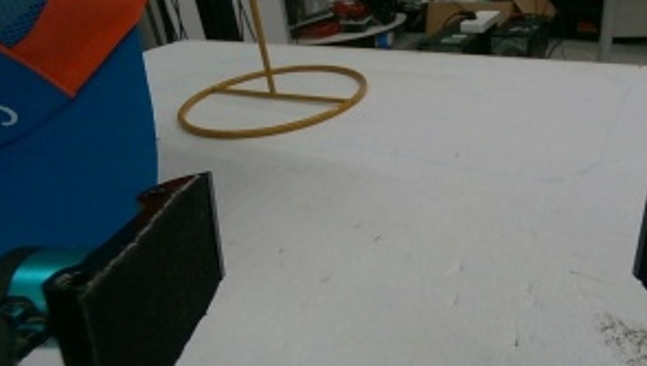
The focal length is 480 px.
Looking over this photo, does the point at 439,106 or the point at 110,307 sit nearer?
the point at 110,307

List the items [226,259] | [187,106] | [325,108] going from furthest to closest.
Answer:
[187,106] > [325,108] > [226,259]

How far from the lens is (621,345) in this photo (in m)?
0.146

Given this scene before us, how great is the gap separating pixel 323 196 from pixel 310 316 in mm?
89

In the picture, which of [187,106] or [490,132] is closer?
[490,132]

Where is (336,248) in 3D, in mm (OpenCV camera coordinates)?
(7, 30, 218)

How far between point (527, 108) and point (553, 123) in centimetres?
3.0

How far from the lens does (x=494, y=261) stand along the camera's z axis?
0.625ft

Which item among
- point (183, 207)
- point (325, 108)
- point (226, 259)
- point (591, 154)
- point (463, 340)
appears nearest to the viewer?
point (183, 207)

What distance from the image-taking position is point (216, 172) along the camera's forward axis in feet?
1.012

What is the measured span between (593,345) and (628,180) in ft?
0.368

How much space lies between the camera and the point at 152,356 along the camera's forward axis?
0.257 ft

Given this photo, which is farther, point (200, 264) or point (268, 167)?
point (268, 167)

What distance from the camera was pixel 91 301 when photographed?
0.064 metres

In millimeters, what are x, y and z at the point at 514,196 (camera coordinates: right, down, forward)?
(95, 7, 229)

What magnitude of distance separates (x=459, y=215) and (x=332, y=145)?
0.382 feet

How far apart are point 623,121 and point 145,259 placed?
11.62 inches

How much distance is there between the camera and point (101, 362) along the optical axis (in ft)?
0.218

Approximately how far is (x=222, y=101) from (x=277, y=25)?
6.172ft

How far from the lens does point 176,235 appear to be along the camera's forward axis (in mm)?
86

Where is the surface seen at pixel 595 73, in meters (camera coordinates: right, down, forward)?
(0.214, -0.086, 0.351)

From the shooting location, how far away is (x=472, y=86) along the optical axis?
1.207 ft

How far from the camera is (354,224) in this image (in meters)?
0.232
